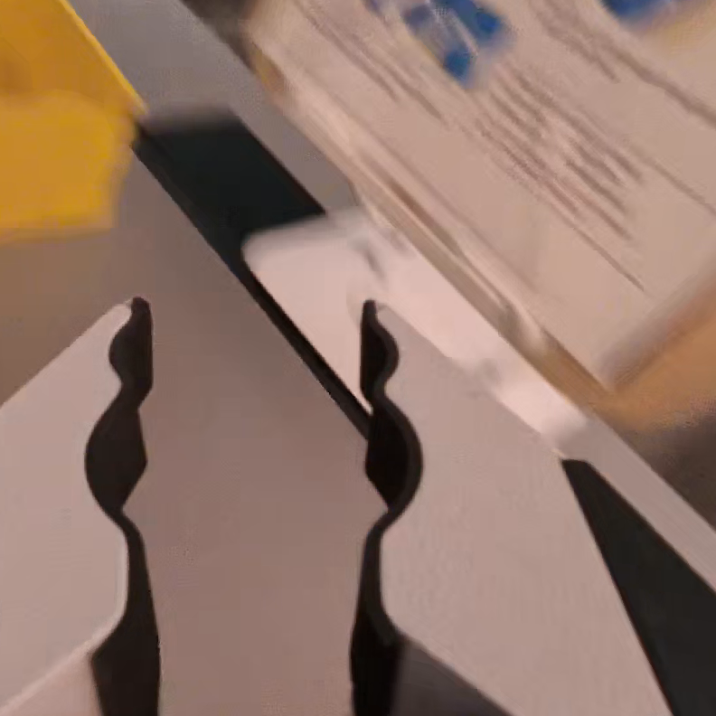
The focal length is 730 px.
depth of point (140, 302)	0.13 metres
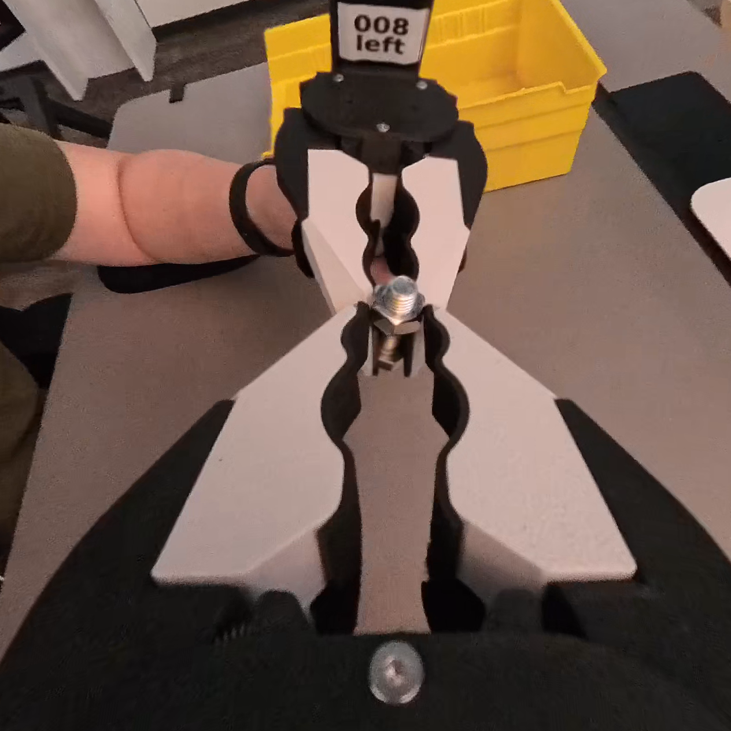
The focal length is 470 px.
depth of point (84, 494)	0.38 metres
